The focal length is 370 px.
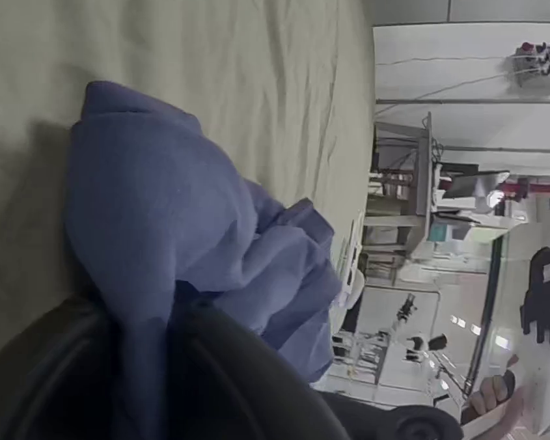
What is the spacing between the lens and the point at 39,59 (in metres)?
0.100

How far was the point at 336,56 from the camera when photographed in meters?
0.585

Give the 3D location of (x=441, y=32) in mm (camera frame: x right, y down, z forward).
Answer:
(1213, -1130, 2191)

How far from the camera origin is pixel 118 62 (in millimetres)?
135

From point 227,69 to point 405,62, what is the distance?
100.48 inches

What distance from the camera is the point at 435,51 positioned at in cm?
229.6

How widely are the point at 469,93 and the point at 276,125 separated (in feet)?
8.880

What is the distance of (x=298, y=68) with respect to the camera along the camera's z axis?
37.6cm

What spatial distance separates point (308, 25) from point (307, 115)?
0.109 m

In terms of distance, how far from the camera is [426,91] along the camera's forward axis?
2.525 metres

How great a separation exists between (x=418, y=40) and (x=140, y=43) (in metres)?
2.598

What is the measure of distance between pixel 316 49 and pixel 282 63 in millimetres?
156

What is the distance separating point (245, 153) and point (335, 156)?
408 mm

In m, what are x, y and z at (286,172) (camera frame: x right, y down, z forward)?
(0.012, -0.047, 0.380)

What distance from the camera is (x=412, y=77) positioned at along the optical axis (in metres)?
2.465

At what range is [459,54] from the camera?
2286 mm

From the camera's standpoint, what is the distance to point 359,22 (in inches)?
37.55

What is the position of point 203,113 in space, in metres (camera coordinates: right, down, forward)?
(-0.041, -0.062, 0.208)
